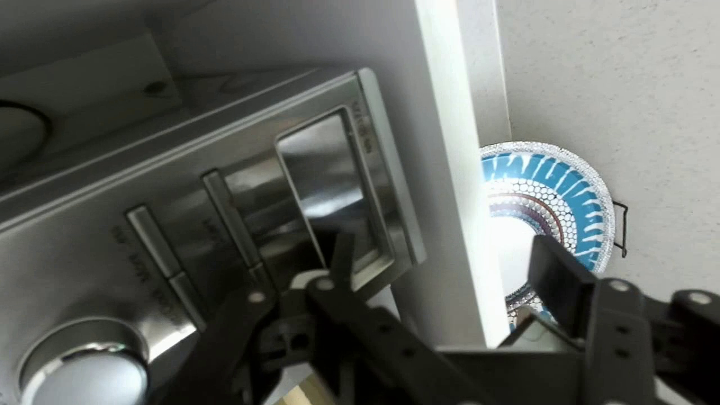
distant one of point 364,140, point 291,350	point 364,140
closer one (point 292,199, point 437,256)	point 292,199
spatial distance point 416,253 to point 617,70	56.9 cm
